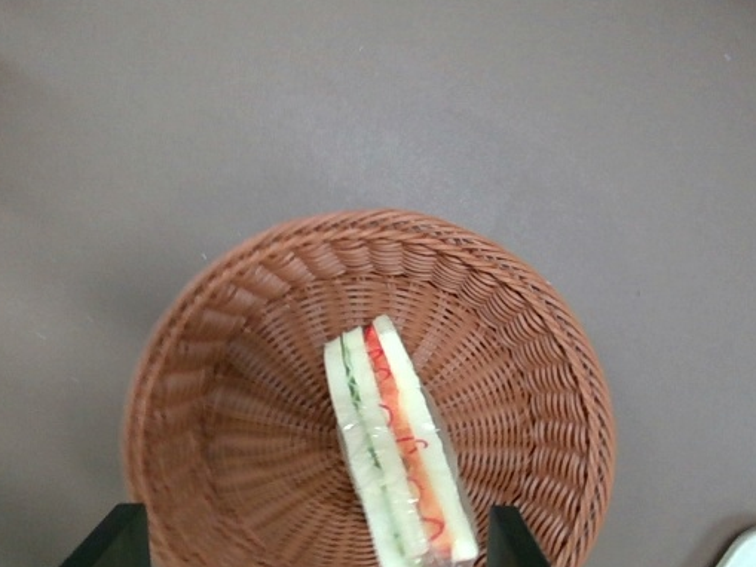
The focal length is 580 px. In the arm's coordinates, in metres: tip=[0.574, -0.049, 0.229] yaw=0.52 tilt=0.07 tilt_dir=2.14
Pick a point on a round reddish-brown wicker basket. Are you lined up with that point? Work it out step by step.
Round reddish-brown wicker basket: pixel (244, 454)
Going straight down, the gripper lands at: (343, 394)
Gap right in the image ≈ -0.070 m
Gap up in the image ≈ -0.051 m
Image right, in the arm's axes = (cos(yaw), sin(yaw)) = (cos(0.52), sin(0.52)) = (0.868, 0.497)
Image up, in the arm's axes = (-sin(yaw), cos(yaw)) = (-0.497, 0.868)
Move = gap right × image right + gap up × image up = -0.070 × (0.868, 0.497) + (-0.051) × (-0.497, 0.868) = (-0.035, -0.079) m
New position = tip + move = (0.574, -0.049) + (-0.035, -0.079) = (0.539, -0.128) m
Distance to move = √((-0.035)² + (-0.079)²) = 0.086 m
Lined up (within 0.02 m)? 0.086 ≥ 0.02, so no
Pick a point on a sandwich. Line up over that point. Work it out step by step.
Sandwich: pixel (400, 448)
Going straight down, the gripper lands at: (343, 394)
Gap right in the image ≈ 0.030 m
Gap up in the image ≈ -0.023 m
Image right, in the arm's axes = (cos(yaw), sin(yaw)) = (cos(0.52), sin(0.52)) = (0.868, 0.497)
Image up, in the arm's axes = (-sin(yaw), cos(yaw)) = (-0.497, 0.868)
Move = gap right × image right + gap up × image up = 0.030 × (0.868, 0.497) + (-0.023) × (-0.497, 0.868) = (0.037, -0.005) m
New position = tip + move = (0.574, -0.049) + (0.037, -0.005) = (0.611, -0.054) m
Distance to move = √(0.037² + (-0.005)²) = 0.037 m
Lined up before the move (within 0.02 m)? 0.037 ≥ 0.02, so no
